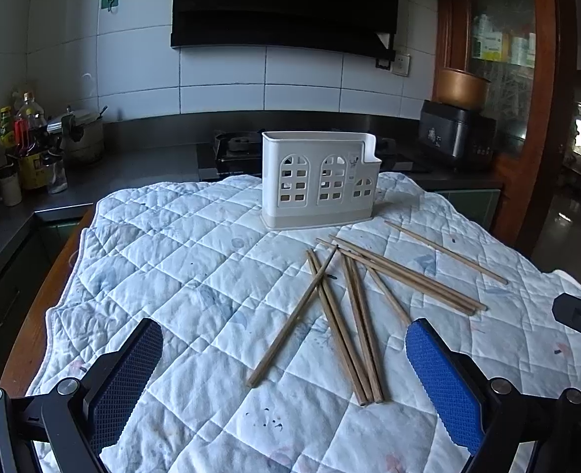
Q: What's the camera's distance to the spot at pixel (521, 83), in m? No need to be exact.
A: 0.86 m.
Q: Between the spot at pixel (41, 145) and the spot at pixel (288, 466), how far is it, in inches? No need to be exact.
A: roughly 36 in
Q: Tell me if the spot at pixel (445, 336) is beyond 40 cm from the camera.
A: Nope.
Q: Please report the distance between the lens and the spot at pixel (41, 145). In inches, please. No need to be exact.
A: 24 in or so.
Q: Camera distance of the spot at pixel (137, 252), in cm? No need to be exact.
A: I'd say 40 cm.
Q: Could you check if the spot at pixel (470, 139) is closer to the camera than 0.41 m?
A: Nope.
